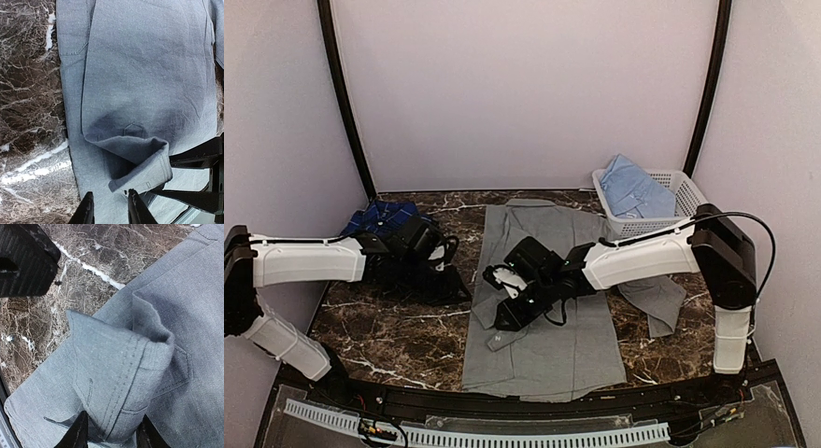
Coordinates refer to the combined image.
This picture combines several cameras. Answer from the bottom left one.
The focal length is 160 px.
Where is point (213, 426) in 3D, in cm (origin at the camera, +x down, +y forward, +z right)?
(6.6, 8.7, 7.4)

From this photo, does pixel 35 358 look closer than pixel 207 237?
No

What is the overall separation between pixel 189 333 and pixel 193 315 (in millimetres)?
13

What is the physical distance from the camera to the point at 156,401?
0.107m

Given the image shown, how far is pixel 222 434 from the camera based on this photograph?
0.082 meters

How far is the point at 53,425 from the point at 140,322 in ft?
0.455

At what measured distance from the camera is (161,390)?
106 millimetres

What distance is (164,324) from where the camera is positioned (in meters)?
0.112

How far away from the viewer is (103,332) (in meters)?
0.067

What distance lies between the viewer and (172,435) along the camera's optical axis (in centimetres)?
9.8

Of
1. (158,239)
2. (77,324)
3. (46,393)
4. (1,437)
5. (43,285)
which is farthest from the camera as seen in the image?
(1,437)

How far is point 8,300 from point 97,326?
0.678 feet

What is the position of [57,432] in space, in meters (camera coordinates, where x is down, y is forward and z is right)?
(0.104, 0.144, -0.059)

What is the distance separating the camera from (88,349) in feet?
0.255

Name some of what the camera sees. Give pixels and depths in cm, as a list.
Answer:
- doubled-over sleeve cuff (115, 364): 6.4 cm

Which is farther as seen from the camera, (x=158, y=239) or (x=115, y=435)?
(x=158, y=239)

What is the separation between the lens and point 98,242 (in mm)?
148
